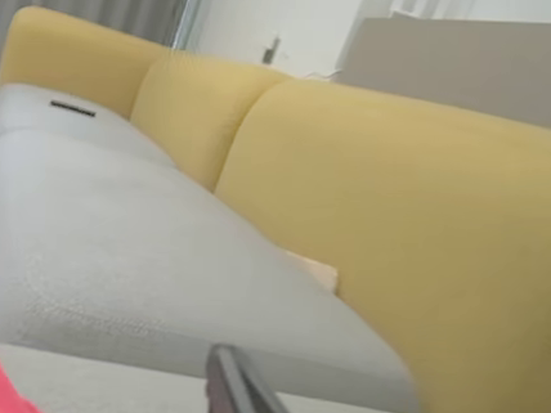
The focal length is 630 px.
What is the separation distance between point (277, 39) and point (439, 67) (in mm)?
953

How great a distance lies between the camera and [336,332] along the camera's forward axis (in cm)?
86.8

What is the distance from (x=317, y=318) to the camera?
0.88 meters

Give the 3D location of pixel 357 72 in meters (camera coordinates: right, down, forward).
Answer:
(0.213, -0.371, 2.021)

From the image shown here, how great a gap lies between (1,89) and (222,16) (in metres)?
1.12

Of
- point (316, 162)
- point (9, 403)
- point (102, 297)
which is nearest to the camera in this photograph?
point (9, 403)

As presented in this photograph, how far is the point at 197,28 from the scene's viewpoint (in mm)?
3452

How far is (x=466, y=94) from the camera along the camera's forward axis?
1586 mm

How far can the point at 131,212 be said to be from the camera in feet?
3.21

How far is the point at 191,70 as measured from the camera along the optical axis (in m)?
2.26

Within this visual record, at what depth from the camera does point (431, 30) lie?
5.807ft

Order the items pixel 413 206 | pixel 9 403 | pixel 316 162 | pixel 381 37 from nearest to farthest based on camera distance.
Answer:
pixel 9 403 < pixel 413 206 < pixel 316 162 < pixel 381 37

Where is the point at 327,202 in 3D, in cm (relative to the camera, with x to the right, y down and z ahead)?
(9.2, -0.4, 129.1)

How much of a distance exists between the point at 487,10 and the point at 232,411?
2101mm

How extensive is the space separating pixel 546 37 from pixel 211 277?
92.3 centimetres

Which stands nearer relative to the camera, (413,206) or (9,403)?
(9,403)

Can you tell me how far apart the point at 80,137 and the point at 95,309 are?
102.6 centimetres

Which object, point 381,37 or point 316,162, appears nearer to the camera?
point 316,162

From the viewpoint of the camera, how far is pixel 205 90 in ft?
6.74

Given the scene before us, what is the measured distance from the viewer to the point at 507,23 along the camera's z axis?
60.99 inches

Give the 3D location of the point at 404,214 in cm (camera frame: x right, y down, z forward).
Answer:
(19.2, 1.7, 109.5)

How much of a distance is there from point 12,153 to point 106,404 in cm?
101.5

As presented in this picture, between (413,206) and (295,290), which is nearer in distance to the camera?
(295,290)
